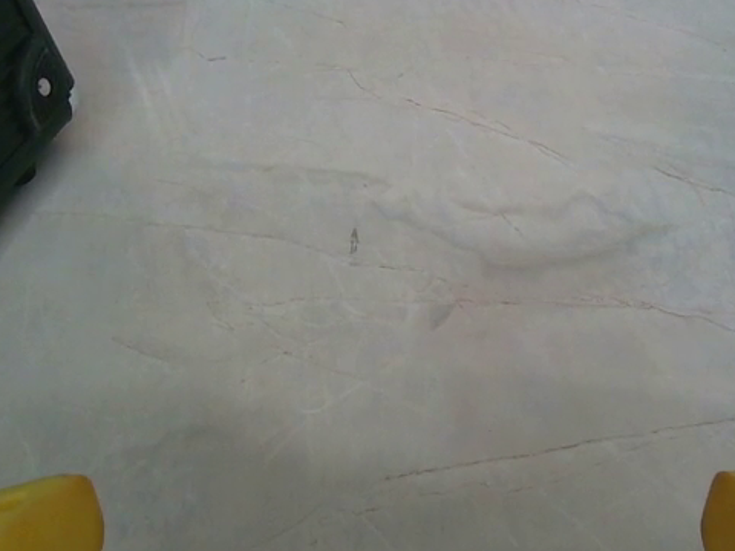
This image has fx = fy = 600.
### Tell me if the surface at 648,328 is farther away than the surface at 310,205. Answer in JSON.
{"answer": false}

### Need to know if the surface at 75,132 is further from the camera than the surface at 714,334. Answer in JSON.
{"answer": true}

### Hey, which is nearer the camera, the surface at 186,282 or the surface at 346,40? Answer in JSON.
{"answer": "surface at 186,282"}

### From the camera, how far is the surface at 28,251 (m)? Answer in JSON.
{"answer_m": 0.211}

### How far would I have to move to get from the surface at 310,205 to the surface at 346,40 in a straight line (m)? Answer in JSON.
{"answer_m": 0.112}

